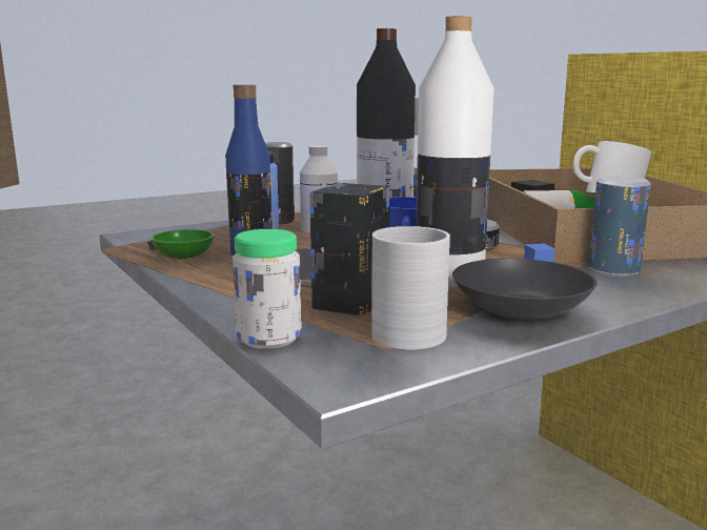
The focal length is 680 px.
range the mug at pixel (612, 162) to the bottle at pixel (247, 169): 59 cm.
range the jar at pixel (266, 288) to the can at pixel (619, 225): 47 cm.
range pixel (391, 491) to pixel (403, 334): 107 cm.
